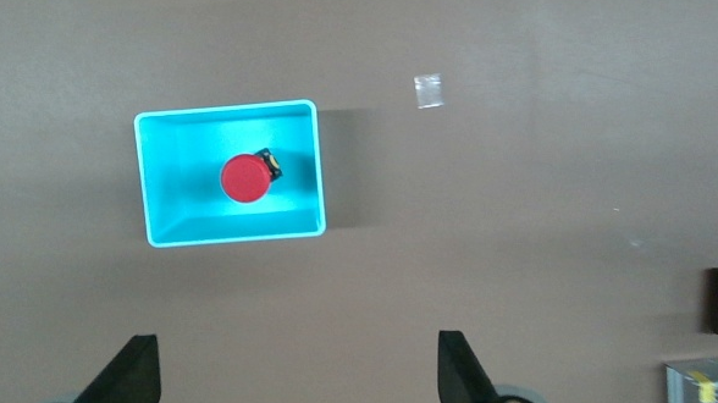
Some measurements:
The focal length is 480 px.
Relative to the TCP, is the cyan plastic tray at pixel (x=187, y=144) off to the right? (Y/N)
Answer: N
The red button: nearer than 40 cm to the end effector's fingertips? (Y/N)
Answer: Y
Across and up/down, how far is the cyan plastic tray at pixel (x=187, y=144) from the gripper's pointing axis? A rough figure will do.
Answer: left by 12 cm, up by 6 cm
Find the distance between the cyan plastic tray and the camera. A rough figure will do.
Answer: about 44 cm
